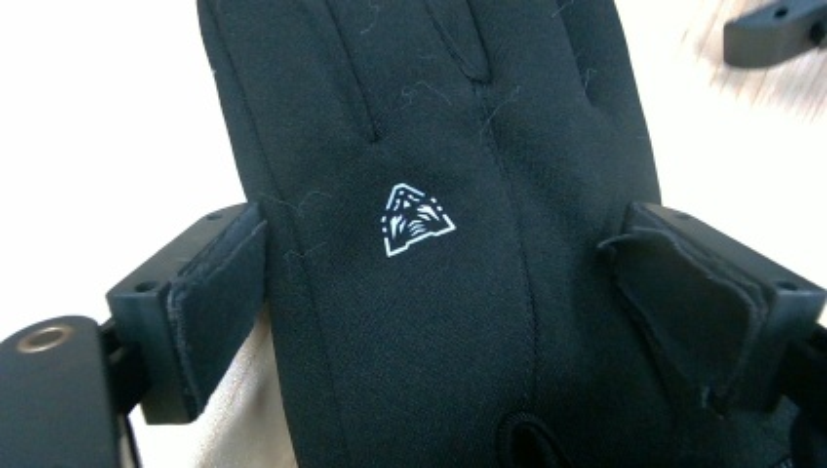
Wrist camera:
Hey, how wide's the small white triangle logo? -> 1.4 cm
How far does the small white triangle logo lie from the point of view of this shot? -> 9.8 cm
